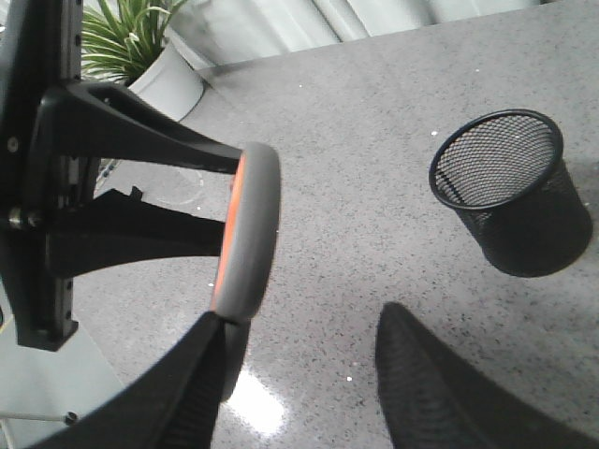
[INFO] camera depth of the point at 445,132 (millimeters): 506
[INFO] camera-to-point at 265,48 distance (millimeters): 996
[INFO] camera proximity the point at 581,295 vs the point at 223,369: point at 223,369
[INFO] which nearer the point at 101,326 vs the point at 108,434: point at 108,434
